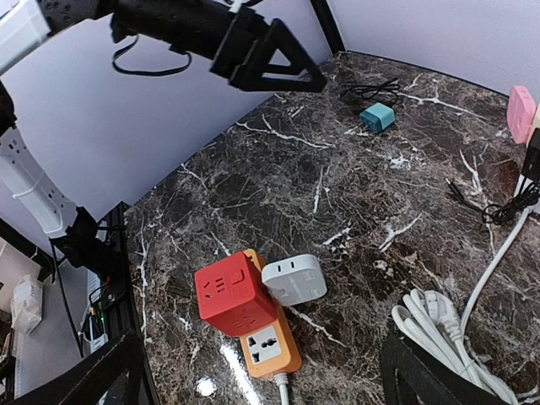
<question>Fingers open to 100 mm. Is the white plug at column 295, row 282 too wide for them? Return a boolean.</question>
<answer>False</answer>
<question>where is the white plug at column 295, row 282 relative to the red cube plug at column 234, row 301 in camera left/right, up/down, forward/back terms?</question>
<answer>Right: 56 mm / up: 14 mm / forward: 16 mm</answer>
